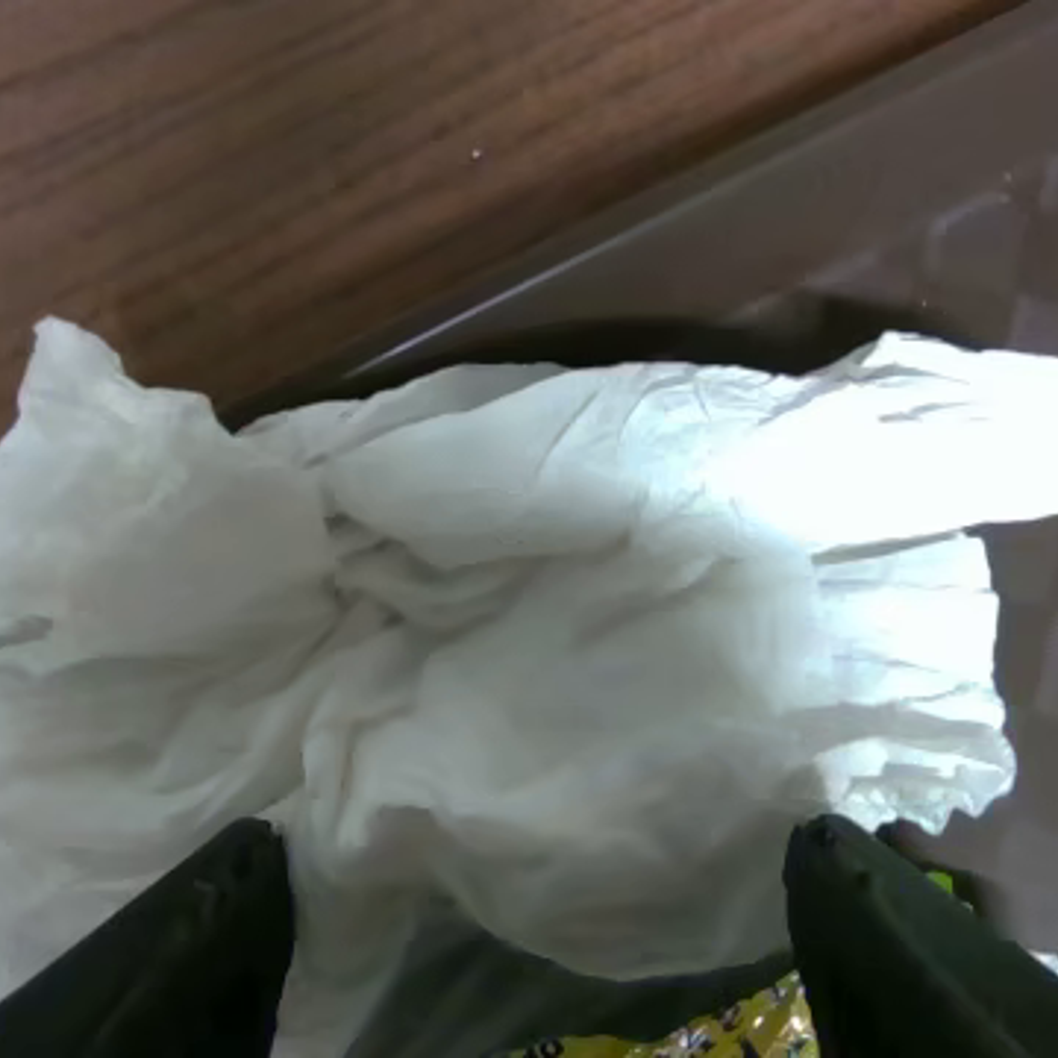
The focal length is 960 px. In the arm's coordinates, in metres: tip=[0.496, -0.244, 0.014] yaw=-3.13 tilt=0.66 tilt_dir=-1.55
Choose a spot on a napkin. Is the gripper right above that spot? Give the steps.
Napkin: pixel (462, 615)
Going straight down, the gripper lands at: (520, 868)
Error right in the image ~ -0.007 m
Error up in the image ~ 0.026 m
Image right, in the arm's axes = (cos(yaw), sin(yaw)) = (cos(-3.13), sin(-3.13)) = (-1.000, -0.012)
Image up, in the arm's axes = (-sin(yaw), cos(yaw)) = (0.012, -1.000)
Move = error right * image right + error up * image up = -0.007 * (-1.000, -0.012) + 0.026 * (0.012, -1.000) = (0.007, -0.026) m
Target = tip + move = (0.496, -0.244) + (0.007, -0.026) = (0.503, -0.270) m
Length of the move = sqrt(0.007**2 + (-0.026)**2) = 0.027 m
Lined up (within 0.02 m)? 0.027 >= 0.02, so no
